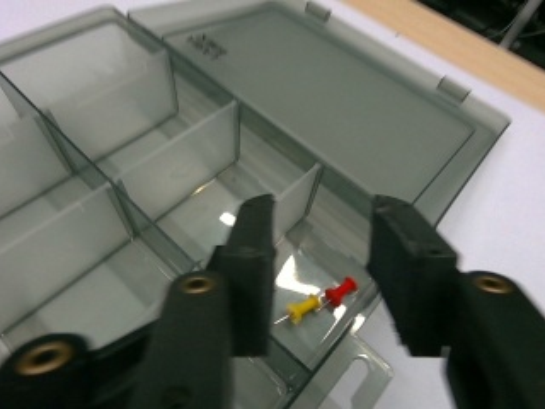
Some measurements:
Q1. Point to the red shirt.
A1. not found

Q2. which of the surface at (298,154) and the surface at (511,258) does the camera see from farther away
A2. surface at (511,258)

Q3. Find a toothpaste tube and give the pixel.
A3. not in frame

Q4. From the camera, how far is the surface at (113,285) (metres)?
A4. 0.158

Q5. Locate the yellow pushpin with one point.
A5. (302,309)

